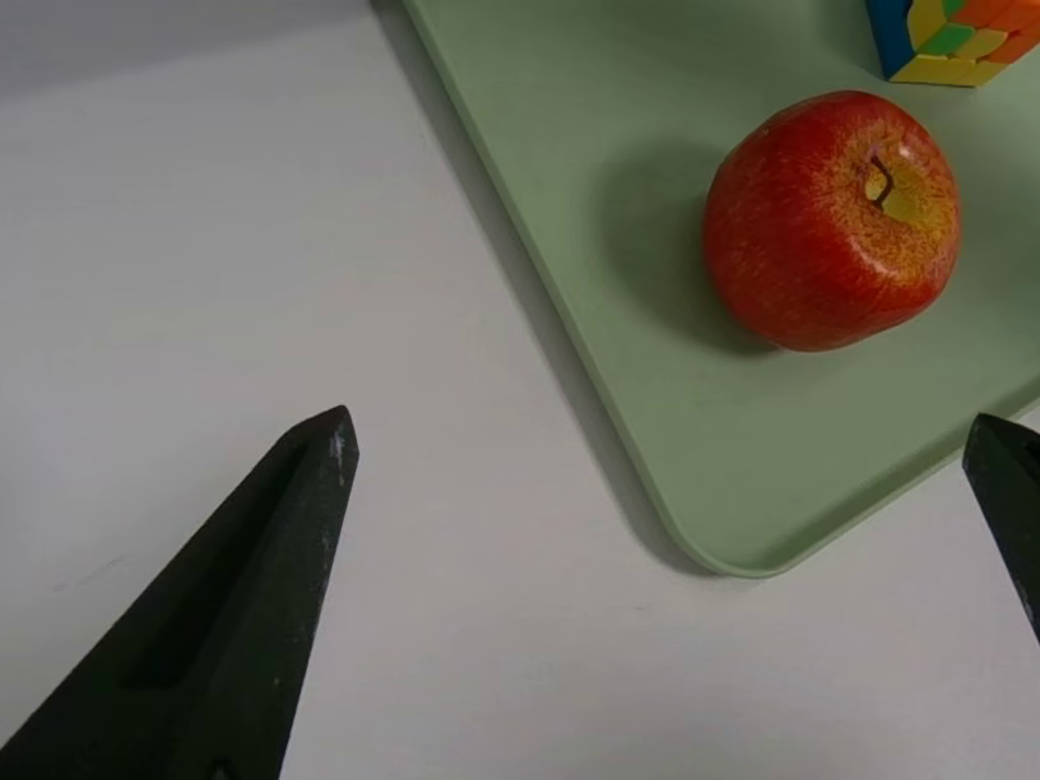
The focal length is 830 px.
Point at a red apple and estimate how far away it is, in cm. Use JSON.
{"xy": [832, 216], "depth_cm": 23.4}
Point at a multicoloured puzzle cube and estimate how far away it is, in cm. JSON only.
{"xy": [973, 37], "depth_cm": 32.4}
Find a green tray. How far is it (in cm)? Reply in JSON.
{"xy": [755, 486], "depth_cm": 28.7}
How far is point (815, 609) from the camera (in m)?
0.291
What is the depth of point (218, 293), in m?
0.235
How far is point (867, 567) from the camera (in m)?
0.302
